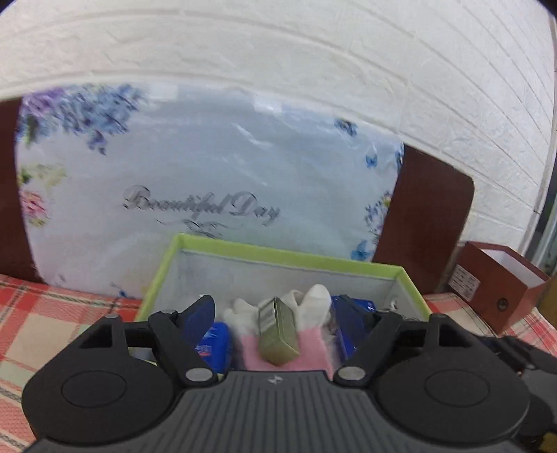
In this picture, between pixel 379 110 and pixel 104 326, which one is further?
pixel 379 110

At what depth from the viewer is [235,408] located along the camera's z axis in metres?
0.047

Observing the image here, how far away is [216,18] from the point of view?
201 millimetres

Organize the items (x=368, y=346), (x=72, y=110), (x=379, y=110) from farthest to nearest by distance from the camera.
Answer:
(x=379, y=110)
(x=72, y=110)
(x=368, y=346)

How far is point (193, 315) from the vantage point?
0.109 meters

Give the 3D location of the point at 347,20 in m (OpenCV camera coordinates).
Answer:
(0.089, -0.264, 0.226)

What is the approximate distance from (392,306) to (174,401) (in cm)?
31.9

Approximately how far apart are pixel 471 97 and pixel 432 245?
281 mm

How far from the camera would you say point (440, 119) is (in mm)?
313

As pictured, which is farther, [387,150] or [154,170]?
[387,150]

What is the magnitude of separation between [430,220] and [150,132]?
40.8 cm

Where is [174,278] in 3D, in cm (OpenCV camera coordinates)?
(-10.5, 4.5, 25.4)

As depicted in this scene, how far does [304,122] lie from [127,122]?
0.185m

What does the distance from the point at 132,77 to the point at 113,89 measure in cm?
2.7

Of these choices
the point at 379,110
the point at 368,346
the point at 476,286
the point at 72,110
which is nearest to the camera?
the point at 368,346

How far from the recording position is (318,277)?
0.302 m

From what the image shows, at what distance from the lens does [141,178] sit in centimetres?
24.0

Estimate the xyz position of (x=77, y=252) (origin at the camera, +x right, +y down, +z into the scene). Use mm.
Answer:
(-246, 21, 254)

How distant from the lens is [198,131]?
236 millimetres

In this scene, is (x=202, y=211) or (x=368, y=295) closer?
(x=202, y=211)

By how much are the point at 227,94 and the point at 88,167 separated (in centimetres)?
16.7

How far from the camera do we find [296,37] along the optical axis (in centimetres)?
22.9

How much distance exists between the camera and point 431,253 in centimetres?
39.6
